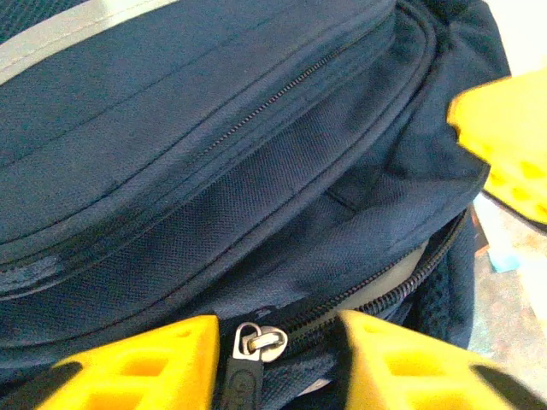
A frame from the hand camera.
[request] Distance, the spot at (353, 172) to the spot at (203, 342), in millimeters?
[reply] Around 76 mm
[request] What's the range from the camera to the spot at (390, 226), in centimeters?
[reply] Around 10.3 cm
